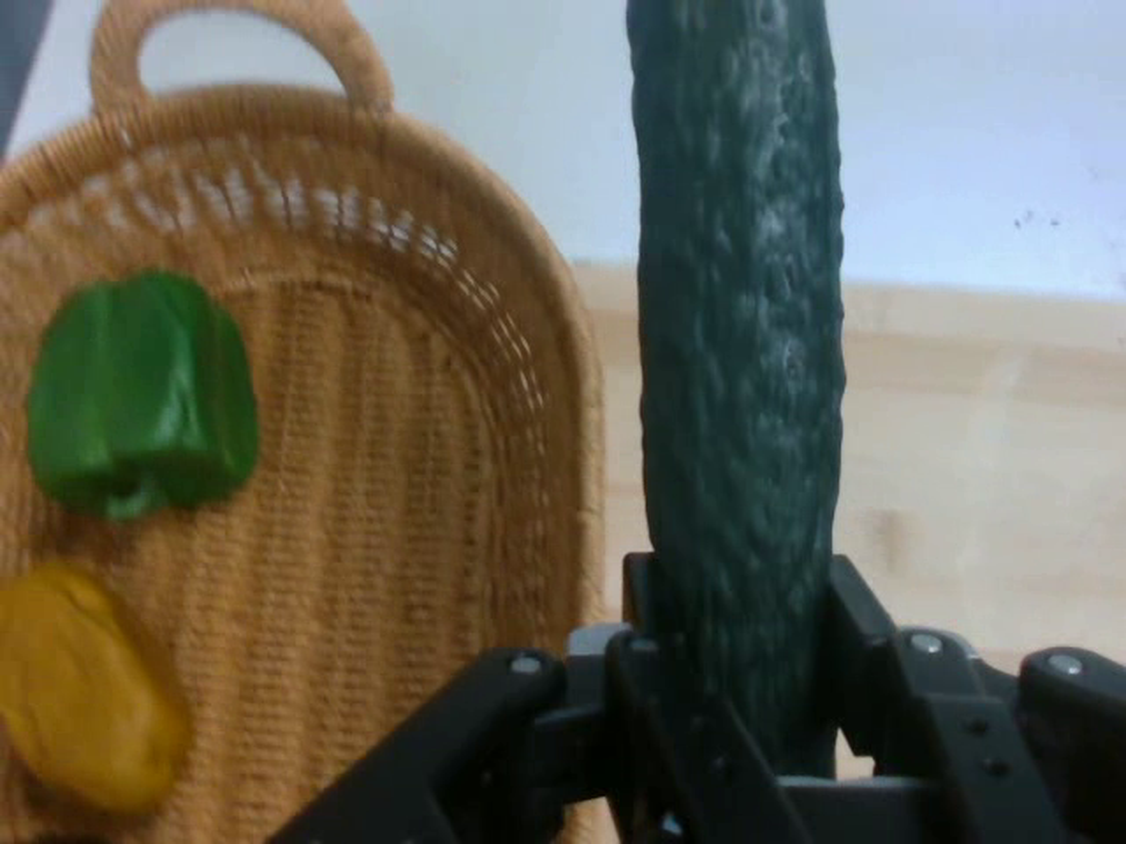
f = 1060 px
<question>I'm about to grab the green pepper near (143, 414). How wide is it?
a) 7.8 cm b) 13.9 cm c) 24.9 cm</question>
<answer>a</answer>
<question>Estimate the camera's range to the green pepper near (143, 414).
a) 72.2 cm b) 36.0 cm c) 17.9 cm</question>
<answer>b</answer>
